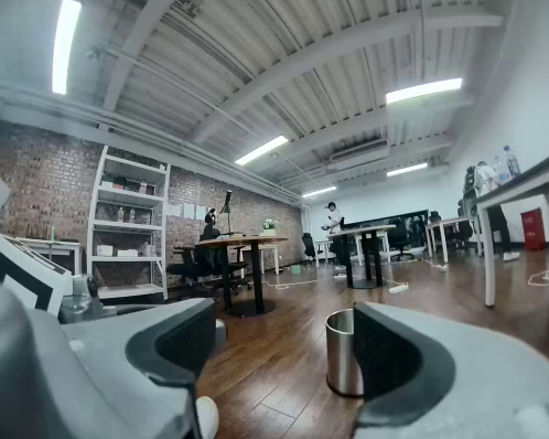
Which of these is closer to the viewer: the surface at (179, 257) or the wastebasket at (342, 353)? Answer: the wastebasket at (342, 353)
